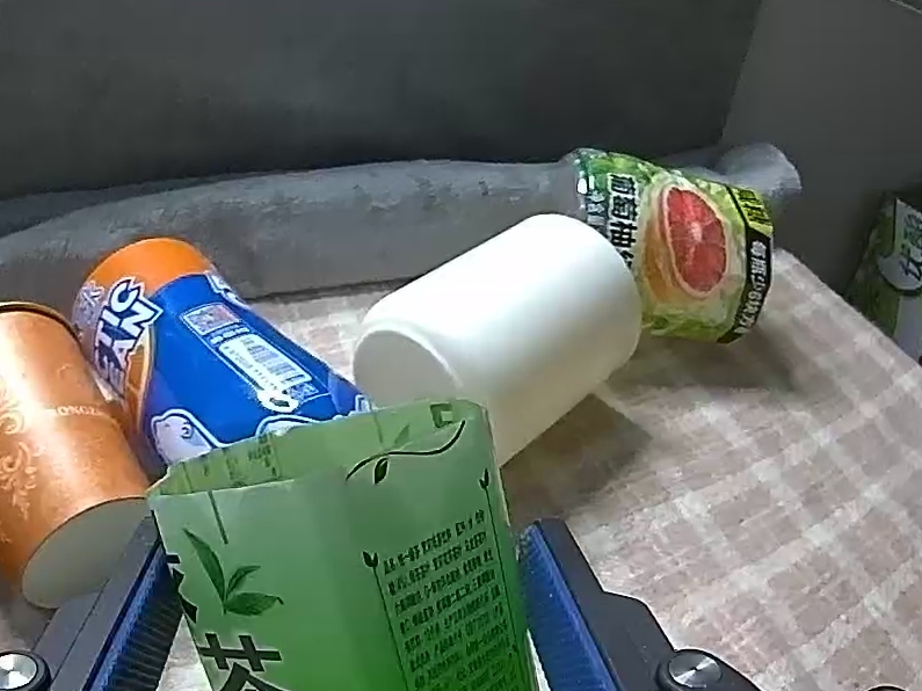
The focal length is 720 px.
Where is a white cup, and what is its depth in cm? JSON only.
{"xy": [525, 322], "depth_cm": 22.9}
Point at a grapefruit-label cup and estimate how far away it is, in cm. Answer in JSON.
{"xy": [692, 239], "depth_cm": 27.7}
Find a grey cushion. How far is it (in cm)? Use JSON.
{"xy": [223, 19], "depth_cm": 29.6}
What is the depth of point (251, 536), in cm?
9.0
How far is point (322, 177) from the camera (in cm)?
33.3
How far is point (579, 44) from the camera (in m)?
0.363
